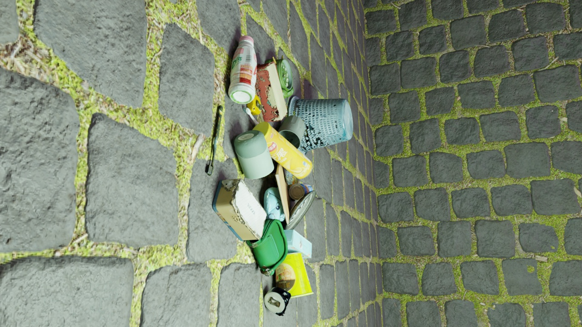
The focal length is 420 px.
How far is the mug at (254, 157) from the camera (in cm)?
108.6
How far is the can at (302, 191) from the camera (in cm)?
138.9
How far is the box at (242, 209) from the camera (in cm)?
101.2
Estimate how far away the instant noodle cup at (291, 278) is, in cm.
121.4
